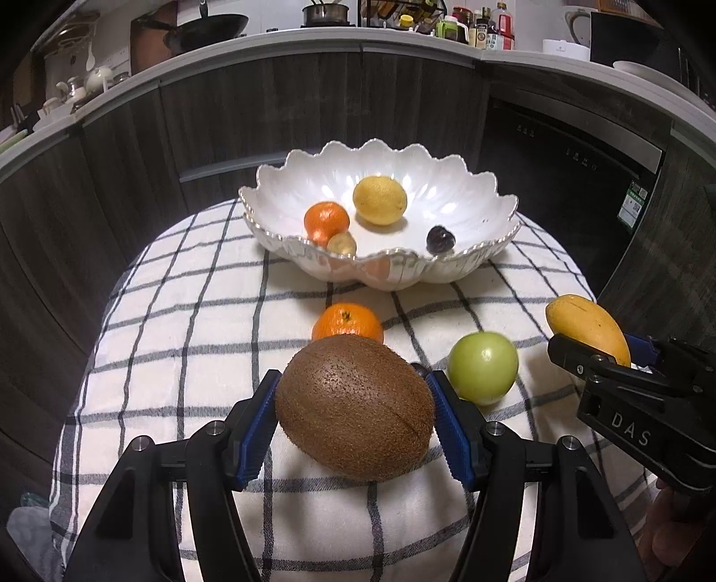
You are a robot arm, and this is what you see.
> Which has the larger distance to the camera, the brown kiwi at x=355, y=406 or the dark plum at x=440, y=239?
The dark plum
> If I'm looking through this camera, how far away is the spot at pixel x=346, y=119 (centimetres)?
67.7 centimetres
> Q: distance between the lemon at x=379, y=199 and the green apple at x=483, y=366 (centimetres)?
19.3 centimetres
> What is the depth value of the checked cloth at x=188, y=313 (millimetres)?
220 millimetres
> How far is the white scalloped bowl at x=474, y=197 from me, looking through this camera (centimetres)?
29.8 centimetres
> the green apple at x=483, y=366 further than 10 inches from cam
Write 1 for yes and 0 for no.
0
